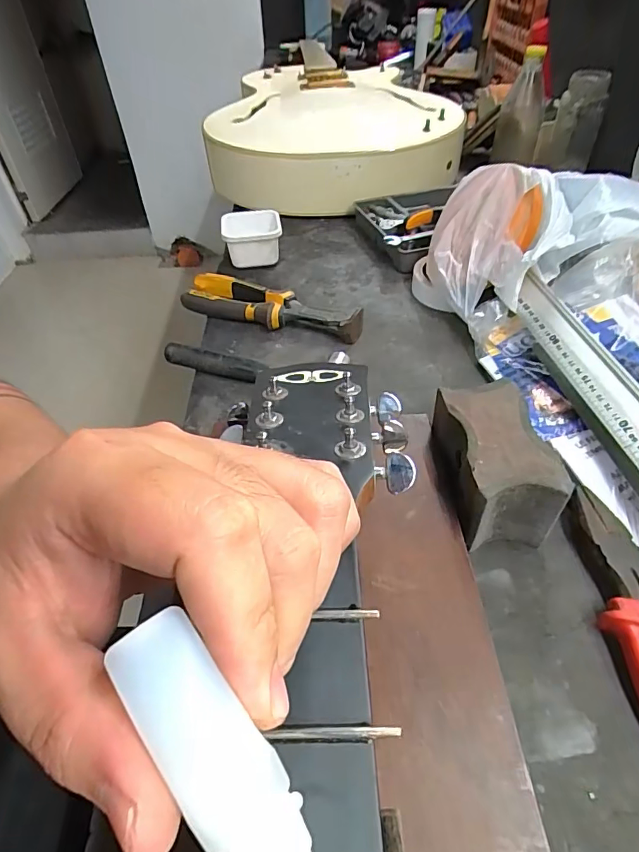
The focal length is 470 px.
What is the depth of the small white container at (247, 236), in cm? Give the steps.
Edges: (220, 233), (282, 233)
Actual size ≈ 7.9 cm
Apparent size = 282 − 220 = 62 px
Distance = focal length × actual size / apparent size = 470 × 7.9 / 62 = 59.9 cm
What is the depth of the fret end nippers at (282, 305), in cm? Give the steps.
Edges: (181, 295), (361, 334)
Actual size ≈ 20.2 cm
Apparent size = √((361 − 181)² + (334 − 295)²) = 184 px
Distance = focal length × actual size / apparent size = 470 × 20.2 / 184 = 51.6 cm
